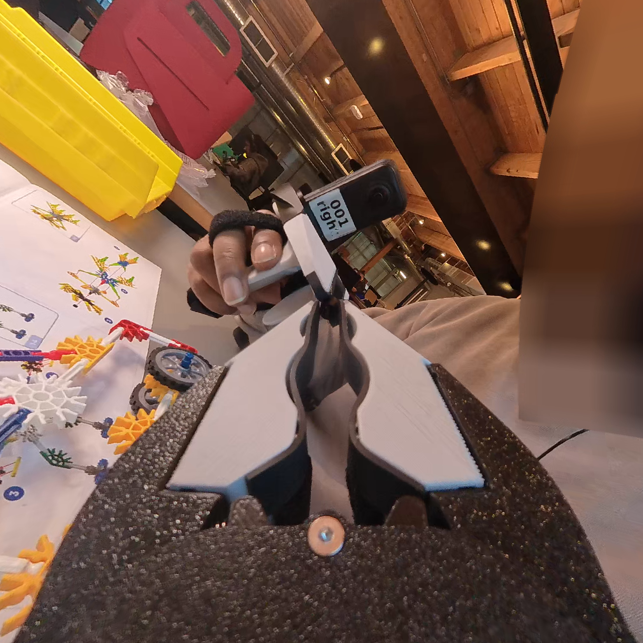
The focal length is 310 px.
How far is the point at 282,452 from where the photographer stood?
68 mm

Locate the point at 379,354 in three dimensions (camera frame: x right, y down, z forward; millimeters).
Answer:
(19, 11, 100)

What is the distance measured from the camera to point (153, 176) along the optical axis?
401 millimetres

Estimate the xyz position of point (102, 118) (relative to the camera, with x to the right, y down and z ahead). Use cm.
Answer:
(-23.7, -22.0, 36.7)

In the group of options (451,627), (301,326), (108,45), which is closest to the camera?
(451,627)

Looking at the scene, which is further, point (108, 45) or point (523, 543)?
point (108, 45)

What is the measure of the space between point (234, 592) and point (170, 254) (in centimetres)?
51.9

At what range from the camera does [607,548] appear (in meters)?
0.173

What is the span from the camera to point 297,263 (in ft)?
0.593

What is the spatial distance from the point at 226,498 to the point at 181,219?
690 millimetres

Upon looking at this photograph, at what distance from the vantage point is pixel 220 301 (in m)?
0.246

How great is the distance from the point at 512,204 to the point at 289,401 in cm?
519.1

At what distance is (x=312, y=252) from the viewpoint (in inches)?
6.54

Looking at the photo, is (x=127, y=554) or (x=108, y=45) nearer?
(x=127, y=554)

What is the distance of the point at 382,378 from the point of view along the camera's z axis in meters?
0.090

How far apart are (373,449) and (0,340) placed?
23.7 centimetres

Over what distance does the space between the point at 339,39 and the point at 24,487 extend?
15.486 ft

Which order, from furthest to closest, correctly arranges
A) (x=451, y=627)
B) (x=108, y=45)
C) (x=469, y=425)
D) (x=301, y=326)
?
(x=108, y=45) → (x=301, y=326) → (x=469, y=425) → (x=451, y=627)

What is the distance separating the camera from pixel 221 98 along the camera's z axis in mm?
892

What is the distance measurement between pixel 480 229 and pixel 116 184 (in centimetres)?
495.8

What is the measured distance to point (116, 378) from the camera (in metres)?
0.236

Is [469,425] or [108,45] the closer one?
[469,425]

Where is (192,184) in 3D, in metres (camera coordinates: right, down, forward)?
(-0.251, -0.269, 0.650)
